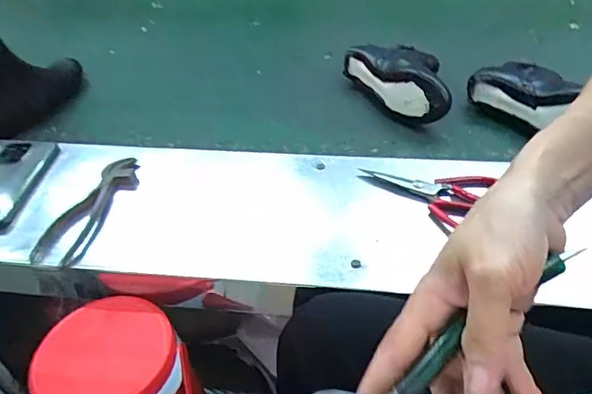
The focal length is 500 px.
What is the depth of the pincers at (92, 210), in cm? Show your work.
Edge pixels: (122, 159), (40, 264)
Actual size ~ 16.8 cm
Apparent size = sqrt((122 - 40)**2 + (264 - 159)**2) = 133 px
Distance = focal length * actual size / apparent size = 500 * 16.8 / 133 = 63.2 cm
